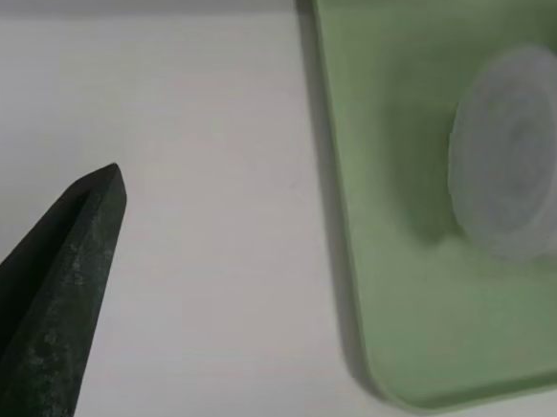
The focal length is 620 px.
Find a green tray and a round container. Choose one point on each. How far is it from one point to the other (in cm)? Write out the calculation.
Green tray: pixel (484, 329), depth ≈ 33.7 cm
Round container: pixel (548, 126), depth ≈ 27.1 cm
Gap in the image plane ≈ 10.3 cm
Depth gap = 33.7 - 27.1 = 6.6 cm
Straight-line distance = sqrt(gap in the image plane^2 + depth gap^2) = sqrt(10.3^2 + 6.6^2) = 12.2 cm
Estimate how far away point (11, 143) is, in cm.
29.4
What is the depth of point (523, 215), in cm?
28.4
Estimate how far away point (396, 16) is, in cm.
36.2
